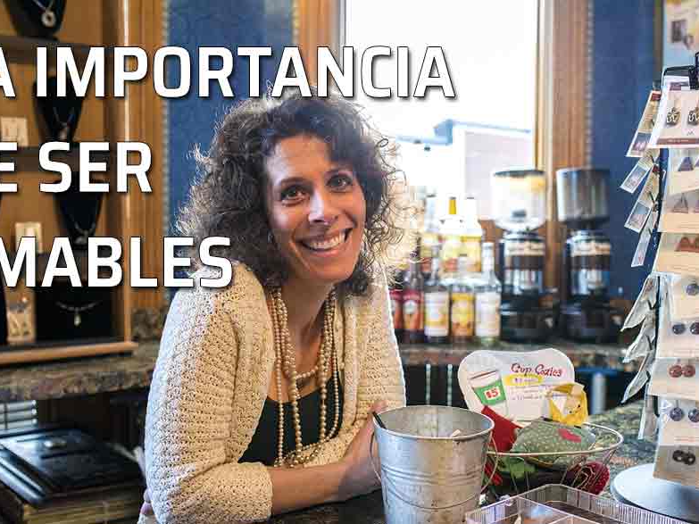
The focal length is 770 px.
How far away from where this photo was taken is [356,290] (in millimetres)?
1434

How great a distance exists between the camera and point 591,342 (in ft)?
8.70

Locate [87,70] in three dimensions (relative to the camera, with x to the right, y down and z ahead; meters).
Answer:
(-0.67, -0.49, 1.97)

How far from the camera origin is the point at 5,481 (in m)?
2.02

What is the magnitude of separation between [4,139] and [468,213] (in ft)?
5.21

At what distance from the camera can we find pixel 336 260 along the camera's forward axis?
1236 millimetres

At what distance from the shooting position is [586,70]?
3035 mm

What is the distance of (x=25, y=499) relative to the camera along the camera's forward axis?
1.93 m

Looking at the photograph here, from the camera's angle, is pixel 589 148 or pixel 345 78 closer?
pixel 345 78

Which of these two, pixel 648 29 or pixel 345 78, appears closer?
pixel 345 78

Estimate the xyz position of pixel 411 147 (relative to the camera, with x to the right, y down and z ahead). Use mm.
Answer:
(243, -450, 3024)

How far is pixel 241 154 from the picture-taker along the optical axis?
51.9 inches

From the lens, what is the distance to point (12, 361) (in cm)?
211

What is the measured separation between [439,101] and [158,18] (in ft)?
3.79

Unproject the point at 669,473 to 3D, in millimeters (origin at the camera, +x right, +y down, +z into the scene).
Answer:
(415, 274, 994)

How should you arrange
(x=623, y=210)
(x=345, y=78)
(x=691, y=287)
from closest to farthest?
(x=691, y=287) → (x=345, y=78) → (x=623, y=210)

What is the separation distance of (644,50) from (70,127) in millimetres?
2113

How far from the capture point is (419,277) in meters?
2.71

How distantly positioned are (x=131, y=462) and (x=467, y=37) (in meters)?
2.10

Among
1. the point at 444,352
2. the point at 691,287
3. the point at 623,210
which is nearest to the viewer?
the point at 691,287

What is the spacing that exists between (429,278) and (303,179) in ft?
5.01

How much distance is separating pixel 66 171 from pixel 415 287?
1204 mm

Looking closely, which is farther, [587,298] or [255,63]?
[587,298]
